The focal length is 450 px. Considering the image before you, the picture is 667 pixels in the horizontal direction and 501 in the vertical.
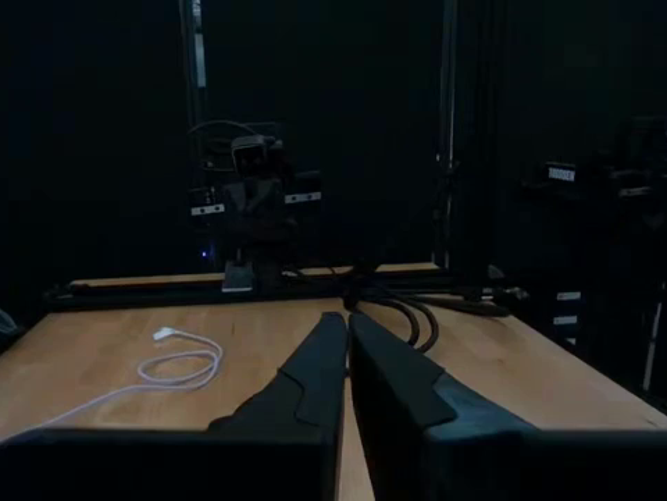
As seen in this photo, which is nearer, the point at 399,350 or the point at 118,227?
the point at 399,350

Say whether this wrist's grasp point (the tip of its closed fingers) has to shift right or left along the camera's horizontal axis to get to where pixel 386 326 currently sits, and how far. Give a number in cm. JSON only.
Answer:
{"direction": "right", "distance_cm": 7.2}

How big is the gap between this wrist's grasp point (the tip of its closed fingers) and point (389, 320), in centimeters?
55.8

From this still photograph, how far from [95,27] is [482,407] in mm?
1267

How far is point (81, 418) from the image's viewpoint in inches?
17.00

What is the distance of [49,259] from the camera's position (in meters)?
1.117

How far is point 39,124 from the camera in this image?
3.477 ft

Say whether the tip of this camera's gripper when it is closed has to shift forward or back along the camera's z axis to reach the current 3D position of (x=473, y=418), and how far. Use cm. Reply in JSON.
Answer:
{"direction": "back", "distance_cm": 4.9}

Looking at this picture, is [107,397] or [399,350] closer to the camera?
[399,350]

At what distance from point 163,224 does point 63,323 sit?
1.631 ft

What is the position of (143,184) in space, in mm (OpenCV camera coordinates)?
(-477, -166, 1097)

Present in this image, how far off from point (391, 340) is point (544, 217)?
816 mm

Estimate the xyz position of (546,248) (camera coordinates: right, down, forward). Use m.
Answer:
(0.378, -0.003, 0.827)

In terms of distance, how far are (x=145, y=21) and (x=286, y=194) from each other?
76.0cm

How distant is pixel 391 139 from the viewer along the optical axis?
1.165m

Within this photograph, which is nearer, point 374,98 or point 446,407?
point 446,407

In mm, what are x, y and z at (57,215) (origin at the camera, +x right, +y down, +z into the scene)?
(-706, -91, 1099)

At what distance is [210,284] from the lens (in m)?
0.779

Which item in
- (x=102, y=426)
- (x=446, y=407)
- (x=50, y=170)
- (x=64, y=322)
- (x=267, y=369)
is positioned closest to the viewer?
(x=446, y=407)

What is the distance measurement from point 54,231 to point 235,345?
2.632ft

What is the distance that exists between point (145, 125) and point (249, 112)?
10.20 inches

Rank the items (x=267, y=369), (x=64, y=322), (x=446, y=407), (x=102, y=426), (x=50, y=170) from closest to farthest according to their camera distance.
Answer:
(x=446, y=407), (x=102, y=426), (x=267, y=369), (x=64, y=322), (x=50, y=170)

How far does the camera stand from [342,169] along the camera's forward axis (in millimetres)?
1168

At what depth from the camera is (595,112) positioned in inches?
36.17

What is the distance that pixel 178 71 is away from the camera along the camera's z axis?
3.513 feet

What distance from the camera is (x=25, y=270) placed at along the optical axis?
1.123m

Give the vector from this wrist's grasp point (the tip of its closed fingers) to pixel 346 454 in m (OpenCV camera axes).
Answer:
(0.009, 0.158, 0.283)
